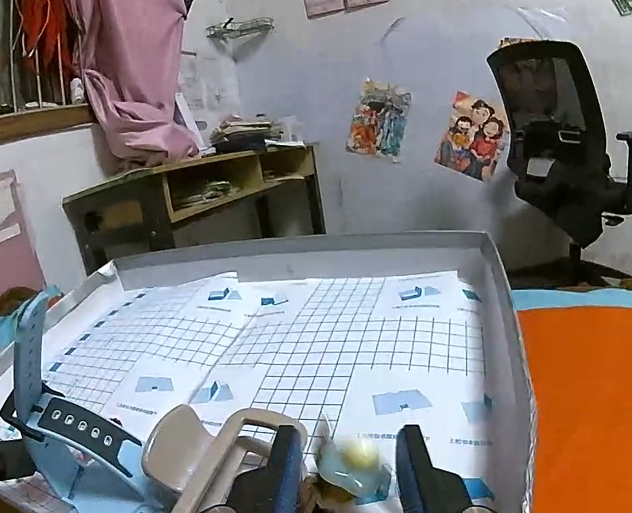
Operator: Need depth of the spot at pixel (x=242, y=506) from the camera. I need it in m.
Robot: 0.074 m
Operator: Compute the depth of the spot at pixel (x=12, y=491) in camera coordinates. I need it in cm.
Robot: 12.8 cm
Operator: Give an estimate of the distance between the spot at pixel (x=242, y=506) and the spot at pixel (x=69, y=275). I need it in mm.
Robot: 1250 mm
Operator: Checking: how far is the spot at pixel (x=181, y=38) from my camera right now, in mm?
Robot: 1448 mm
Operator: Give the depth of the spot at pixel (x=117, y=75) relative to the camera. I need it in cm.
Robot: 119.8 cm
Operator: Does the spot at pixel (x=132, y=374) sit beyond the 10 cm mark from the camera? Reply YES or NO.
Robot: YES
